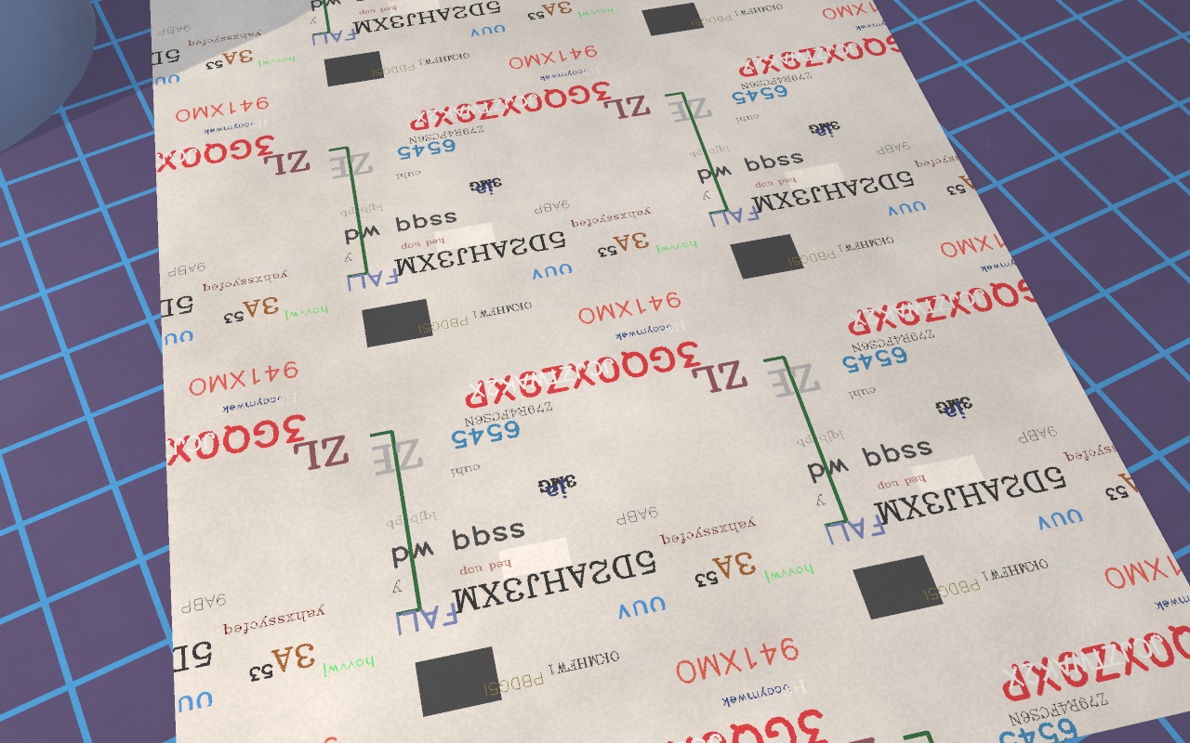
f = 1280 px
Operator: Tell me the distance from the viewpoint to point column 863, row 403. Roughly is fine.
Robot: From the lens, point column 863, row 403 is about 298 millimetres away.
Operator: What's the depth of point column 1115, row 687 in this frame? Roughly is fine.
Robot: Along the camera's viewing axis, point column 1115, row 687 is 258 millimetres out.
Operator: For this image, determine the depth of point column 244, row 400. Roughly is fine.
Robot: The estimated depth of point column 244, row 400 from the camera is 300 millimetres.
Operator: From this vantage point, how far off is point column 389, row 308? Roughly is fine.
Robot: Measured from the camera, point column 389, row 308 is 315 millimetres away.
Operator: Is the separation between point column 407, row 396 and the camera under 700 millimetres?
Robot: yes
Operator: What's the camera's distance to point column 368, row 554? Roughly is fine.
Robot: From where the picture was taken, point column 368, row 554 is about 276 millimetres away.
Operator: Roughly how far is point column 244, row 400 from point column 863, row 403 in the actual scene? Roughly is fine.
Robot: Point column 244, row 400 and point column 863, row 403 sit about 144 millimetres from each other.
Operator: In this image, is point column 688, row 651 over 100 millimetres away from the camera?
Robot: yes
